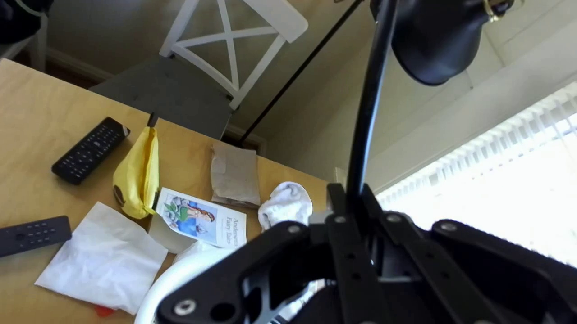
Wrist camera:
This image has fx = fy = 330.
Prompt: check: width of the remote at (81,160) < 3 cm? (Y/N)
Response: N.

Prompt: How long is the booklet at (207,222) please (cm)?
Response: It's about 20.1 cm long.

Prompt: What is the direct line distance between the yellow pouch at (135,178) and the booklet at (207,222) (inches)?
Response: 6.6 in or so.

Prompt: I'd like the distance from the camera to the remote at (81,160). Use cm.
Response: I'd estimate 62.2 cm.

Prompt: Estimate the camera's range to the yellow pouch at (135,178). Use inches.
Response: That's 24.8 in.

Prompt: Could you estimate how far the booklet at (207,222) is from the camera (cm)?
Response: 69.5 cm.

